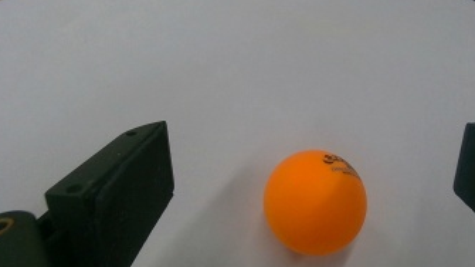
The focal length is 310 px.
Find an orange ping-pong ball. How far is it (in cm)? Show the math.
Pixel: (315, 200)
Edge pixels: (315, 151), (315, 254)
Size in the image = 254 - 151 = 103 px
True size ≈ 3.8 cm
Distance = focal length * true size / size in the image = 310 * 3.8 / 103 = 11.4 cm
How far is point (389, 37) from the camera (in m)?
0.23
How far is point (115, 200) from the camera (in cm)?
6.7
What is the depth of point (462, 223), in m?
0.15
